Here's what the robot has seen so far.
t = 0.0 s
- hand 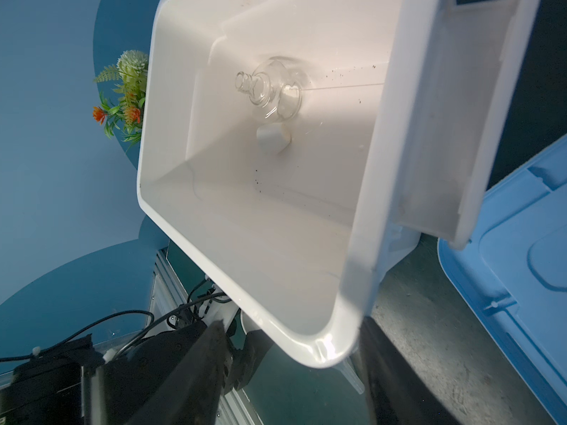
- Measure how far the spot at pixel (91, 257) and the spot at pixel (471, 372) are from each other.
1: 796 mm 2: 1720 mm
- 1
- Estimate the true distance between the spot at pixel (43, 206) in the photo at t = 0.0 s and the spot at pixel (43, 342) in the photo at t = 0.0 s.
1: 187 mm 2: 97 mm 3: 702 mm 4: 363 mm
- 4
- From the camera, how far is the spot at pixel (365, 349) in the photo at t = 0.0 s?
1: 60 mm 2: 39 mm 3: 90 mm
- 3
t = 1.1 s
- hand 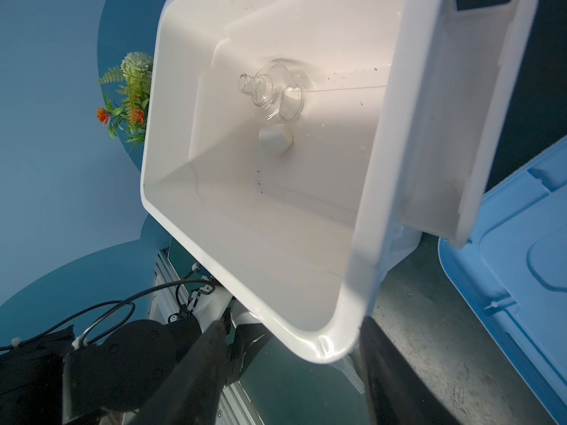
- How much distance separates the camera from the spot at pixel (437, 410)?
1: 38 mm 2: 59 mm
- 2
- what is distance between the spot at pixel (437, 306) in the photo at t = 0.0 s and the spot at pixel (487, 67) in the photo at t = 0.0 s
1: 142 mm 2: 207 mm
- 2
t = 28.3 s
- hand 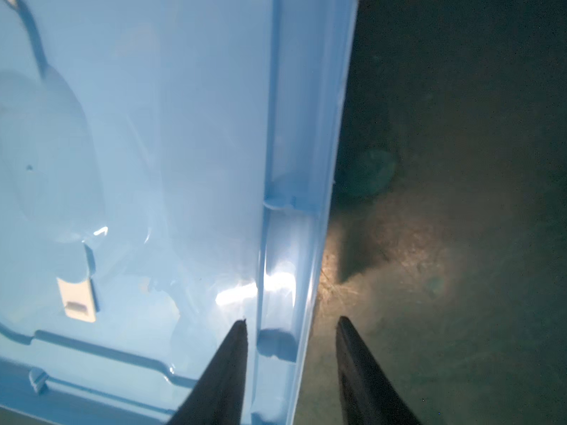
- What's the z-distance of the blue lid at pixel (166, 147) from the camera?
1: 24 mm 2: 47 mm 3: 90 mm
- 3
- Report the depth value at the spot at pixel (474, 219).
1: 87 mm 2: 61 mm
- 1
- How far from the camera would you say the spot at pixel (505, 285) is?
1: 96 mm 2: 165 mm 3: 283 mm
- 1
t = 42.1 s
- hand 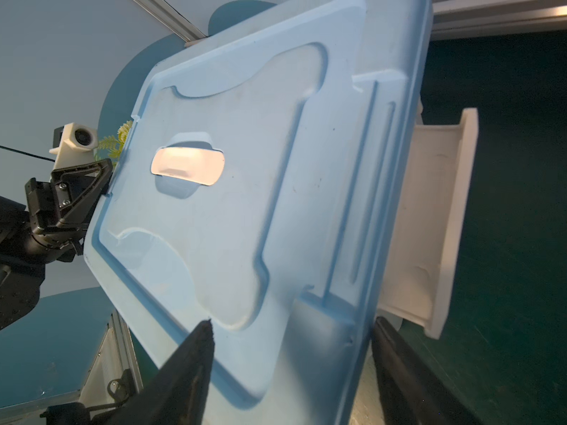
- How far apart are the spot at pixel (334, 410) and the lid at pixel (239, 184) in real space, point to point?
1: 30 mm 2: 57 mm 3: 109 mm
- 3
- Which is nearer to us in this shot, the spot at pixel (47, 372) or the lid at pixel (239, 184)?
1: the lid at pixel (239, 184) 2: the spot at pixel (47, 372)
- 1
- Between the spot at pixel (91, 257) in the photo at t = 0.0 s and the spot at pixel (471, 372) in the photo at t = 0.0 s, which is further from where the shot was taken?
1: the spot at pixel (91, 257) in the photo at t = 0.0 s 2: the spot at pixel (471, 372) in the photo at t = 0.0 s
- 1
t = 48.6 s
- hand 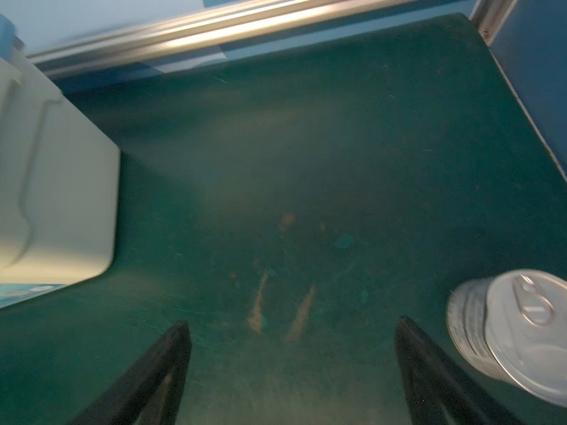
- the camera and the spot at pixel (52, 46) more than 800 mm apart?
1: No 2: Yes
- 1
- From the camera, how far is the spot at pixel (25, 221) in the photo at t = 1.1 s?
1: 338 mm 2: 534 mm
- 2
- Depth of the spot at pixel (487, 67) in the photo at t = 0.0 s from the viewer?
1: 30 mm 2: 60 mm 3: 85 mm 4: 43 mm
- 3
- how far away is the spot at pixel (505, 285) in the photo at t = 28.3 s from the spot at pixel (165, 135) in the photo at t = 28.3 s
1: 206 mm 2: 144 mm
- 2
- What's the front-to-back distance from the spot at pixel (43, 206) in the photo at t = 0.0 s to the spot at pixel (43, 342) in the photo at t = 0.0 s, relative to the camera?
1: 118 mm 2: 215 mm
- 1
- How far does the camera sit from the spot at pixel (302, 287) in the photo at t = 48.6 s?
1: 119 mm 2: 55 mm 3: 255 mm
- 3
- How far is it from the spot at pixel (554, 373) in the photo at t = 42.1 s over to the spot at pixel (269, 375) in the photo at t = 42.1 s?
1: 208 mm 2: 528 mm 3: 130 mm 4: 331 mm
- 1
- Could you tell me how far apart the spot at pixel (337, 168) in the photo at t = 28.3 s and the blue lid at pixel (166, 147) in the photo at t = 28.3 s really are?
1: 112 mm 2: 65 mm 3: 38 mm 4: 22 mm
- 2
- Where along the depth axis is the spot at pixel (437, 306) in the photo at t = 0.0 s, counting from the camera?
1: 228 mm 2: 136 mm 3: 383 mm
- 1
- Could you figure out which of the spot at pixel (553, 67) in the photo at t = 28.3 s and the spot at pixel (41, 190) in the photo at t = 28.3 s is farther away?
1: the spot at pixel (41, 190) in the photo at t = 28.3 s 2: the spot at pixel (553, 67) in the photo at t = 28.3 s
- 1
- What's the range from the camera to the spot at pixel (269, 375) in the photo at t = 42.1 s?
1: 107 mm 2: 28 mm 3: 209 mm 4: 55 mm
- 1
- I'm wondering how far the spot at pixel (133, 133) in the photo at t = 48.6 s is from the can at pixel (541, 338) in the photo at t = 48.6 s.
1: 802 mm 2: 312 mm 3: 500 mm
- 3
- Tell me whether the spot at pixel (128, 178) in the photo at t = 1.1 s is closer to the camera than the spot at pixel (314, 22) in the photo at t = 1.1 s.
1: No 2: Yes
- 1
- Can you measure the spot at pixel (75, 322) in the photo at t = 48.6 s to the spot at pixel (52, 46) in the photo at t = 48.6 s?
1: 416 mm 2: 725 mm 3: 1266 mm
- 1
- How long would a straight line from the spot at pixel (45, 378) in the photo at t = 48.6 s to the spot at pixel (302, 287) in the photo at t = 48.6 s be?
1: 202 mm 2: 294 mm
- 2
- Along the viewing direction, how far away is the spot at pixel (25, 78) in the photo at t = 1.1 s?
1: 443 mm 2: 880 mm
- 1
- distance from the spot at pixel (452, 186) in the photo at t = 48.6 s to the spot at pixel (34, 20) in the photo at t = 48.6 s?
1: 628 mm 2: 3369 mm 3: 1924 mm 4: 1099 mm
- 1
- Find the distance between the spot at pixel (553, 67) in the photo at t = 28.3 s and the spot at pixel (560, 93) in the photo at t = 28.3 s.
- 8 mm
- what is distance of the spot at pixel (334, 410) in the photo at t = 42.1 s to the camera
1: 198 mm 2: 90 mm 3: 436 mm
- 2
